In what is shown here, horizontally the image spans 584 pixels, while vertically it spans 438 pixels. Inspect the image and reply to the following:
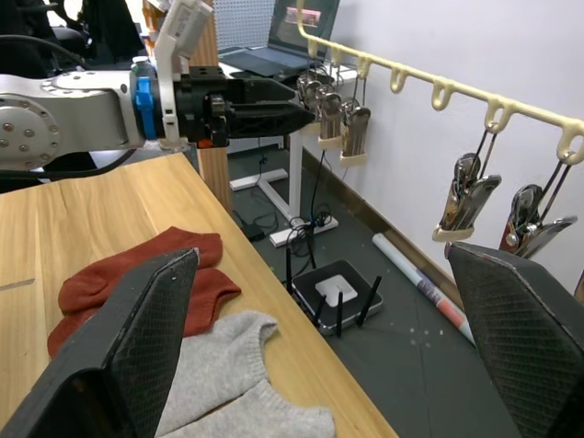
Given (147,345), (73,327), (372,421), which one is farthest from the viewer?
(73,327)

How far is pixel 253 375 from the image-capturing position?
0.329 m

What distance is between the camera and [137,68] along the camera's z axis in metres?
0.272

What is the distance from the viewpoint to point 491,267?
84mm

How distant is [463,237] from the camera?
0.747 ft

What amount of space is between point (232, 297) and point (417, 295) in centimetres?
92.4

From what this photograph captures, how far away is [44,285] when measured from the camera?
0.426 meters

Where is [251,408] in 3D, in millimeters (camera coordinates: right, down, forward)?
(-35, 162, 308)

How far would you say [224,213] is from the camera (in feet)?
1.765

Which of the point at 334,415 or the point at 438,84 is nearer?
the point at 438,84

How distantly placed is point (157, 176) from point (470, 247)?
606mm

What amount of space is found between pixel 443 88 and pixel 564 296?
0.197 metres

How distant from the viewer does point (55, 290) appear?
16.57 inches

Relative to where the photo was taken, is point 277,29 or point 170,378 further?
point 277,29

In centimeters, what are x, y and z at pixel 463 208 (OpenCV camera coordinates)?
(10.0, -0.6, 21.0)

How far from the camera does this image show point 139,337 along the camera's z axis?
0.067 m

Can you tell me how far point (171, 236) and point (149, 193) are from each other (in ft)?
0.449

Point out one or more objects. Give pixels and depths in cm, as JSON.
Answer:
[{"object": "white tube", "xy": [417, 283], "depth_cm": 118.2}]
